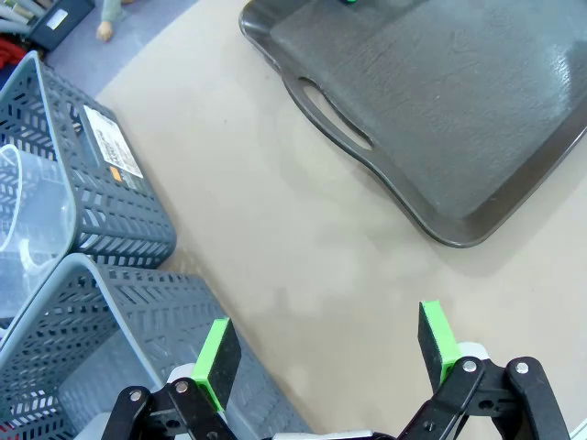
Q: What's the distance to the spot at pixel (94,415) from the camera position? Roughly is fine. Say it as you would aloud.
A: Eleven inches.
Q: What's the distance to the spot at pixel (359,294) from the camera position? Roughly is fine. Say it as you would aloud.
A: Ten inches.
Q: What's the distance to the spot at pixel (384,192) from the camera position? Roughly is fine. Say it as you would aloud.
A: Ten inches.
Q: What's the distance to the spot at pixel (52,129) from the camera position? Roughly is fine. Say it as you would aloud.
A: Seven inches.
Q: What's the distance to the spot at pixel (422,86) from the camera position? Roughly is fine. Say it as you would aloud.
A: Ten inches.
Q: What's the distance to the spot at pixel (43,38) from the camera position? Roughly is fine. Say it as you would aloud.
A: Sixty-six inches.
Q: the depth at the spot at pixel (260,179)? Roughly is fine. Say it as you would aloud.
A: Eleven inches.
